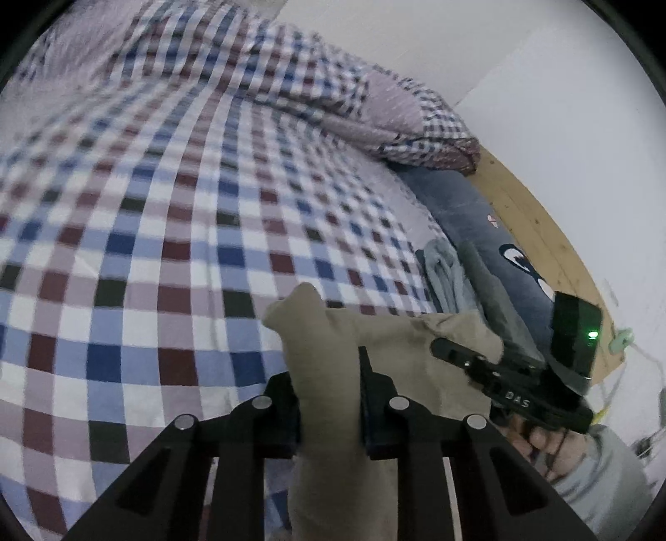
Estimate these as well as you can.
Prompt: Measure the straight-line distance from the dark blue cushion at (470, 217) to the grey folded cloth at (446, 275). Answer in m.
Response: 0.492 meters

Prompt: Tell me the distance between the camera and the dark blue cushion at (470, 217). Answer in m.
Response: 0.749 meters

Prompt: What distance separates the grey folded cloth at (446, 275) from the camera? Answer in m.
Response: 0.411 meters

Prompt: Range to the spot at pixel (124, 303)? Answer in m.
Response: 0.129 meters

